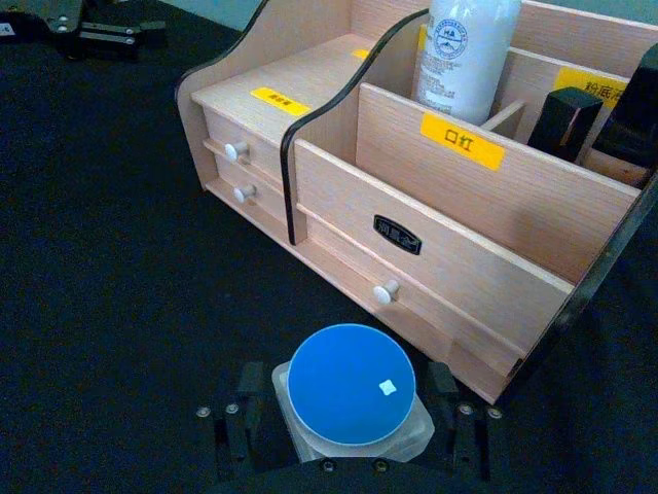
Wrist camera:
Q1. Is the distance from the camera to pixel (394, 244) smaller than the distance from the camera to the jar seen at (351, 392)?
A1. No.

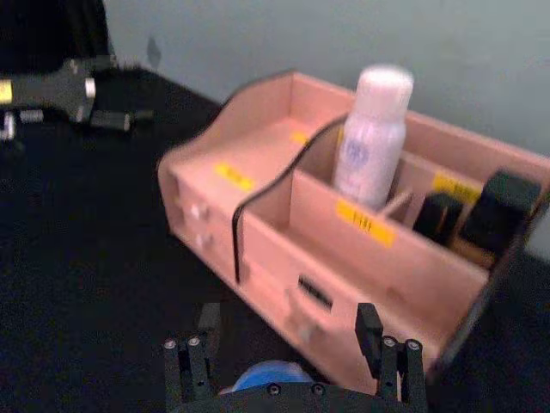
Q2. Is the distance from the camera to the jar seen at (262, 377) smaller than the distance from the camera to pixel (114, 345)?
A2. Yes.

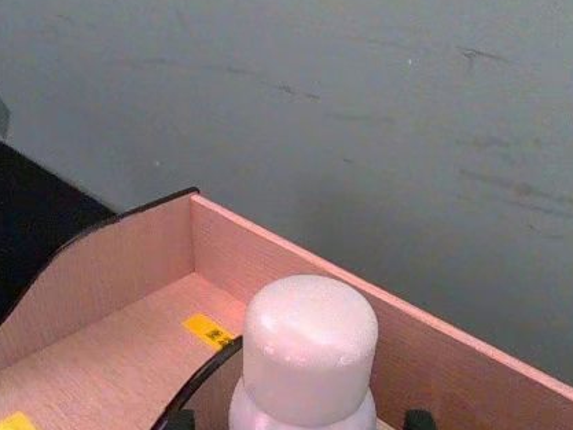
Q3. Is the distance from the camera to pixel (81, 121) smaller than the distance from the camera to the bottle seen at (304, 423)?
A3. No.

